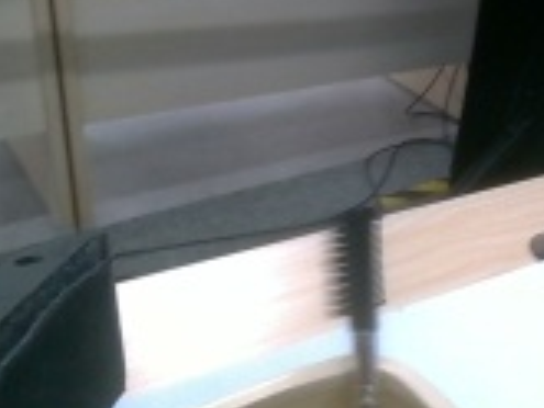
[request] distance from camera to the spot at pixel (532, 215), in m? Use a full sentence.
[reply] The estimated depth of the spot at pixel (532, 215) from the camera is 0.48 m.
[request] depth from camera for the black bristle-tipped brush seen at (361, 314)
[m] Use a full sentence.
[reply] The camera sees the black bristle-tipped brush seen at (361, 314) at a depth of 0.17 m.
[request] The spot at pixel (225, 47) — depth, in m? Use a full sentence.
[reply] The spot at pixel (225, 47) has a depth from the camera of 1.51 m.
